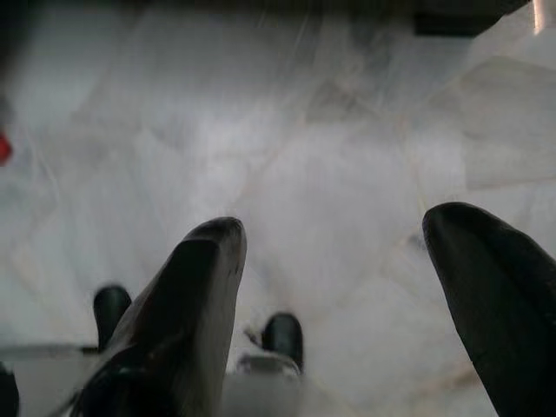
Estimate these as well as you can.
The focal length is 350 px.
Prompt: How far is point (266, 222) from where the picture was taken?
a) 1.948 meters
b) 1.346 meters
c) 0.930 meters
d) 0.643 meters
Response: d) 0.643 meters

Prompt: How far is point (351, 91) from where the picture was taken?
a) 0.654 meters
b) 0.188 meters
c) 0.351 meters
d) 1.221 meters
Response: a) 0.654 meters

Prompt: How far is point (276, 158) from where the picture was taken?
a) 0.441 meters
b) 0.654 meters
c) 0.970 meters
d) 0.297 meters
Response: b) 0.654 meters

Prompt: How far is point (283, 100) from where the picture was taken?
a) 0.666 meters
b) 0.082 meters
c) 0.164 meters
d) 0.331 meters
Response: a) 0.666 meters

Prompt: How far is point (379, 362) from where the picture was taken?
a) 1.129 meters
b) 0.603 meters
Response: b) 0.603 meters

